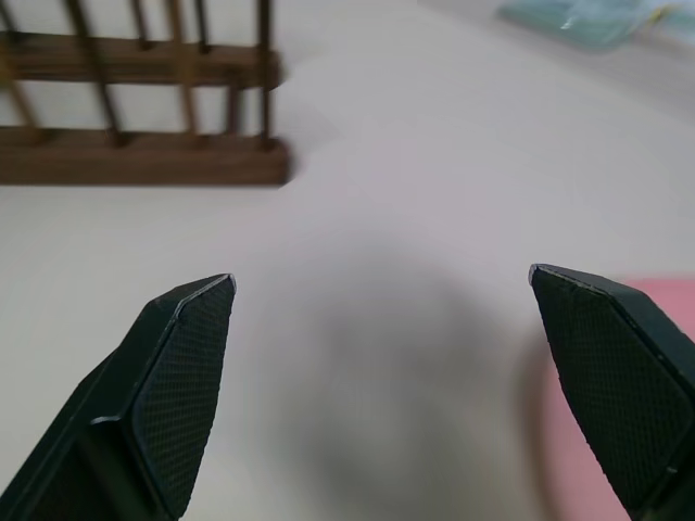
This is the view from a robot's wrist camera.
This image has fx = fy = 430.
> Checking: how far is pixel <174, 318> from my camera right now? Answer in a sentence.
That's 7.1 centimetres.
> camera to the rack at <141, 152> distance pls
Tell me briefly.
Roughly 22.0 centimetres.
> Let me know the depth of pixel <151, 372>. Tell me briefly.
Roughly 6.2 centimetres from the viewpoint.
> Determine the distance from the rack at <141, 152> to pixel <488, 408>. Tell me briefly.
Estimated: 20.3 centimetres.
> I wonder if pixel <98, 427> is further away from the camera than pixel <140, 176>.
no
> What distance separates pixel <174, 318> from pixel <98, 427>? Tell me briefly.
Best guess: 2.0 centimetres.
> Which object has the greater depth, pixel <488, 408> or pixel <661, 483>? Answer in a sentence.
Pixel <488, 408> is the more distant one.
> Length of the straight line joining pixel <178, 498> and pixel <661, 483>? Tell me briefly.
Around 7.3 centimetres, point to point.
